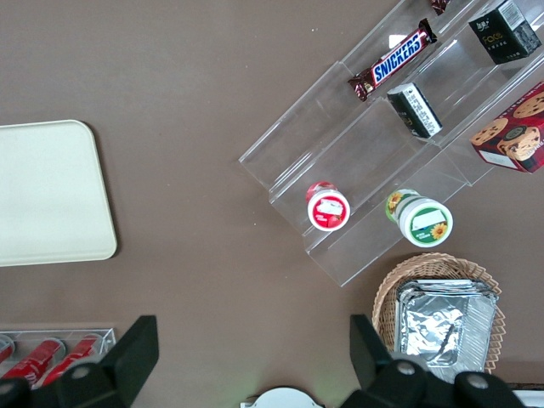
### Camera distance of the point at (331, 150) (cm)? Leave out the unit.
56.4

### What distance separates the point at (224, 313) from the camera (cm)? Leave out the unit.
66.0

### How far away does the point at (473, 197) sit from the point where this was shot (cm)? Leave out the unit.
58.9

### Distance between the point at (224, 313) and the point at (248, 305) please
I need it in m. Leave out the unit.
0.050

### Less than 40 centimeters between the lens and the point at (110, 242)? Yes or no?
no

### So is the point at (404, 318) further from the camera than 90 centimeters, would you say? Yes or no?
no

